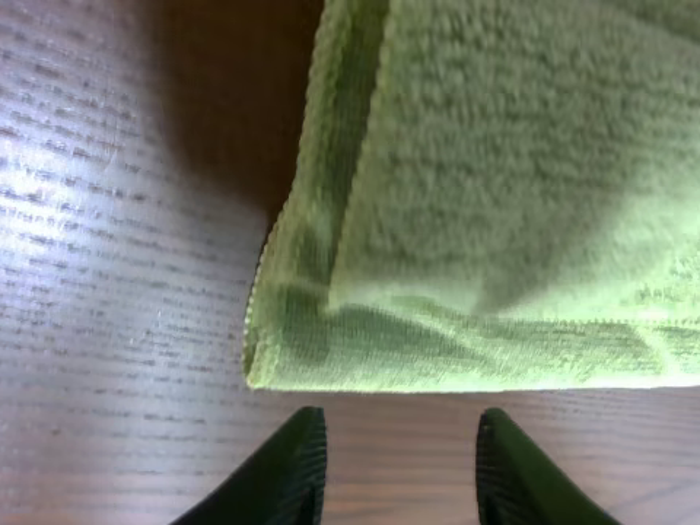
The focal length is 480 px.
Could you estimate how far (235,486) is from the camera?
64mm

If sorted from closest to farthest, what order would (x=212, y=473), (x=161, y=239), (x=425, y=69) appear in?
1. (x=425, y=69)
2. (x=161, y=239)
3. (x=212, y=473)

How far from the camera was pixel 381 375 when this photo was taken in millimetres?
114

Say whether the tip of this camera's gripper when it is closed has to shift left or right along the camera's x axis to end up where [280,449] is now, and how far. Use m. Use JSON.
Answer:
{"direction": "left", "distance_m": 0.019}

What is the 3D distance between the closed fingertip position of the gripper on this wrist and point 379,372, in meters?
0.020

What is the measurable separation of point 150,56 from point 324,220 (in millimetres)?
43

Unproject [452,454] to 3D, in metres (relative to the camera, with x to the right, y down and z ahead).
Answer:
(0.039, 0.072, 0.175)

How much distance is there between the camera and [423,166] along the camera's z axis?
91mm

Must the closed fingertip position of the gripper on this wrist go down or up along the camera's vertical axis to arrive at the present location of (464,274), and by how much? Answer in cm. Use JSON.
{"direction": "up", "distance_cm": 3.1}

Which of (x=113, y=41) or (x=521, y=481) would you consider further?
(x=113, y=41)

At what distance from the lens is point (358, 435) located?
0.155 m

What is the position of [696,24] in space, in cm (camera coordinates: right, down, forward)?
(7.5, -5.2, 9.5)

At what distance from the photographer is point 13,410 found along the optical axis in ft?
0.390

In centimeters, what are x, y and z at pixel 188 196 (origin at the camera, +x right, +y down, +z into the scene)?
(-3.3, -1.4, 10.2)

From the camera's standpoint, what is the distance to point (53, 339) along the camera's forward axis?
0.112m

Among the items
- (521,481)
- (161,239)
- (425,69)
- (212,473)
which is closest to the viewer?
(521,481)

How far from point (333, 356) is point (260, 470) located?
0.136 ft

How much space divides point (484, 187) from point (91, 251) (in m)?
0.083

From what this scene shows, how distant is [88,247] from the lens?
10.3cm

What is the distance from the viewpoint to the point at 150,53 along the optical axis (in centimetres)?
8.8

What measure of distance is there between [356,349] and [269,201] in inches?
1.51

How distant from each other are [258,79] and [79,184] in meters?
0.040

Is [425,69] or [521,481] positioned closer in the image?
[521,481]

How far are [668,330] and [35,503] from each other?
19.0 cm

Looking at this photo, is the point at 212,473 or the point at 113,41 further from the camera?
the point at 212,473

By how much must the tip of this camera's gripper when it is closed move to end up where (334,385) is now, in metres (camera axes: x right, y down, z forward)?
(-0.012, -0.005, 0.017)

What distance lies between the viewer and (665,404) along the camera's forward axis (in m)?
0.200
